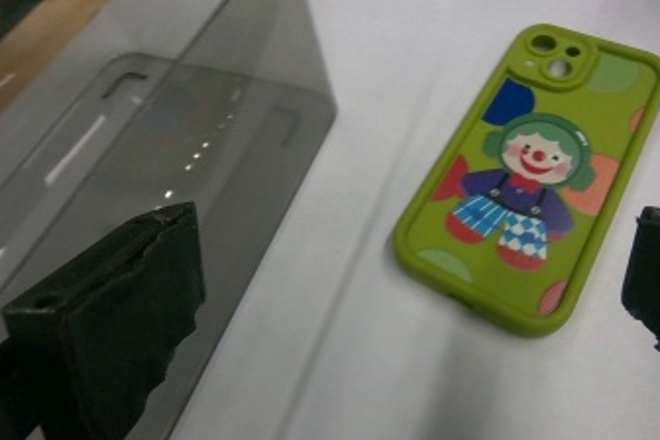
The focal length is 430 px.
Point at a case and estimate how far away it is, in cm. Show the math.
Position in the image: (501, 228)
Opposite edges: (456, 129), (616, 209)
Apparent span = √((616 − 456)² + (209 − 129)²) = 179 px
Real span ≈ 7.5 cm
Distance = focal length × real span ÷ apparent span = 430 × 7.5 ÷ 179 = 18.0 cm
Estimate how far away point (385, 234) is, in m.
0.19
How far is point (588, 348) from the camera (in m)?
0.16
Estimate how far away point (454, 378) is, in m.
0.16
